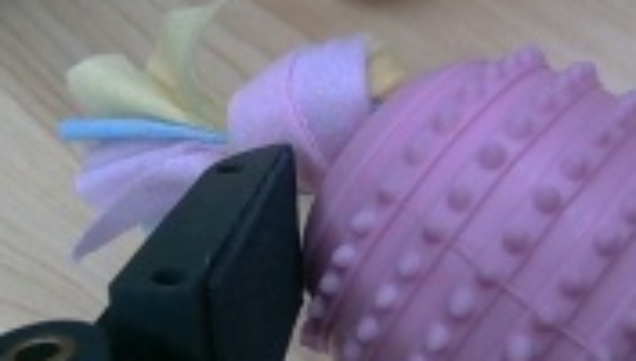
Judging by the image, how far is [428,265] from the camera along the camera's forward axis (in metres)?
0.086

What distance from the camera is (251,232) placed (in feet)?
0.272

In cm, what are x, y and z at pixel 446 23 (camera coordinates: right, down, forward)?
(3.6, -4.4, 21.8)

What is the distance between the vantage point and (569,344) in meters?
0.082

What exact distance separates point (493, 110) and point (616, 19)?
13.8 cm

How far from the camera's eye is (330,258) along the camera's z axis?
9.5cm

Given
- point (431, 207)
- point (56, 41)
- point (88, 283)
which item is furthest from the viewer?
point (56, 41)

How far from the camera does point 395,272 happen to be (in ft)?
0.289

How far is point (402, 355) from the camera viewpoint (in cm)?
8.8

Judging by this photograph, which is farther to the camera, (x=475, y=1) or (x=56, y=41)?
(x=56, y=41)

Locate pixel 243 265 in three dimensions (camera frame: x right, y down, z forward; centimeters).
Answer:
(-0.7, 0.8, 8.0)

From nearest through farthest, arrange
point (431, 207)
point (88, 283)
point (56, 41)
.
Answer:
1. point (431, 207)
2. point (88, 283)
3. point (56, 41)

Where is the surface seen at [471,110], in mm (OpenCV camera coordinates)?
(18, -8, 89)

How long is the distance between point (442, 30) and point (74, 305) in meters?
0.119

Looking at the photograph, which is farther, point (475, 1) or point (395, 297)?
point (475, 1)

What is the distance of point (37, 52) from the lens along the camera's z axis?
246mm

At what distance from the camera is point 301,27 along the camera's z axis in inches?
9.00

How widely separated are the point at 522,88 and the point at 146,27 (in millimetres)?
171

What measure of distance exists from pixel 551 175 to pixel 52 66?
191 mm

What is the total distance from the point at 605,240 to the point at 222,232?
0.039 metres

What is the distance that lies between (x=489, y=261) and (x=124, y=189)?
0.255ft

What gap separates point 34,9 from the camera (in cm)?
25.4

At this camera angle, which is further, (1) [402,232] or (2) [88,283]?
(2) [88,283]
